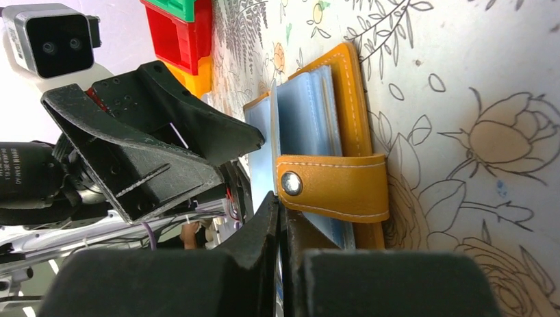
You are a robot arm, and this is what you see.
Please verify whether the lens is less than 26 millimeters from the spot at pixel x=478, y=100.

no

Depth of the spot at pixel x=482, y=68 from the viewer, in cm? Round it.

6 centimeters

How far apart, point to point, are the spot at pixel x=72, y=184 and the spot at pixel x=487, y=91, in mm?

304 millimeters

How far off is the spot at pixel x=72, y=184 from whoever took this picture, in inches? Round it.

10 inches

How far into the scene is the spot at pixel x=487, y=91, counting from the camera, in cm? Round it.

6 centimeters

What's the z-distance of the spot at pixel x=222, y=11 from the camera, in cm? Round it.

31 centimeters

